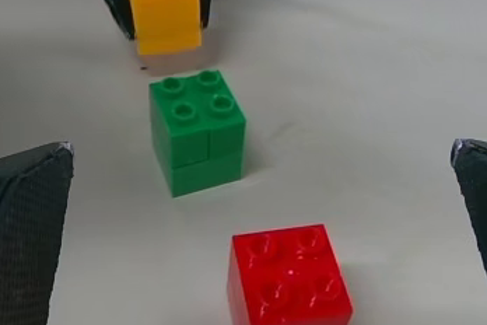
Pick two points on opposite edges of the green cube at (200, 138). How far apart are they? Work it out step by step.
Actual span: about 3.9 cm
Edge pixels: (185, 78), (213, 185)
Span in pixels = sqrt((213 - 185)^2 + (185 - 78)^2) = 111 px
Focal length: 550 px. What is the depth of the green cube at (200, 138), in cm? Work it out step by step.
Depth = focal length * actual span / span in pixels = 550 * 3.9 / 111 = 19.3 cm
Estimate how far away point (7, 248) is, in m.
0.07
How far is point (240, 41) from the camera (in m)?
0.25
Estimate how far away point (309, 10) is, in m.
0.27
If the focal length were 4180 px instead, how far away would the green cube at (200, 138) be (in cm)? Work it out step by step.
Depth = focal length * actual span / span in pixels = 4180 * 3.9 / 111 = 146.9 cm
